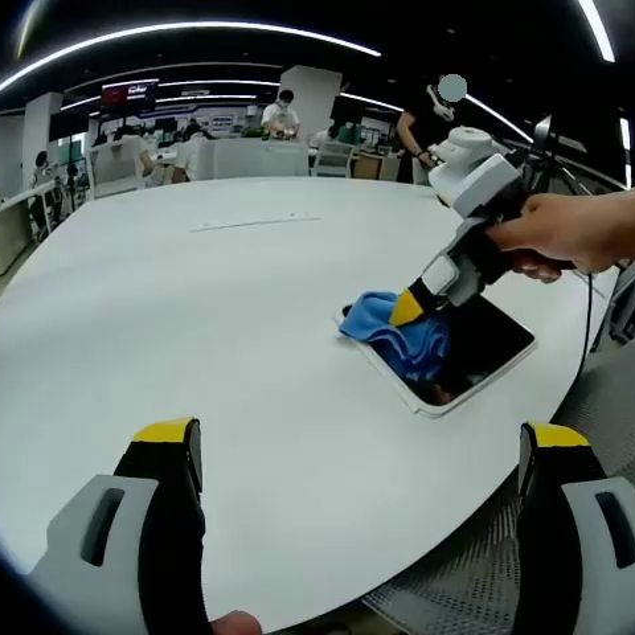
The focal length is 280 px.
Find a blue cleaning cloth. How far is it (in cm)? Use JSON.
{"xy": [414, 349], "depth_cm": 26.3}
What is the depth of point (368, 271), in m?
0.444
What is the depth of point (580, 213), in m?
0.142
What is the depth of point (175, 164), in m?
1.611
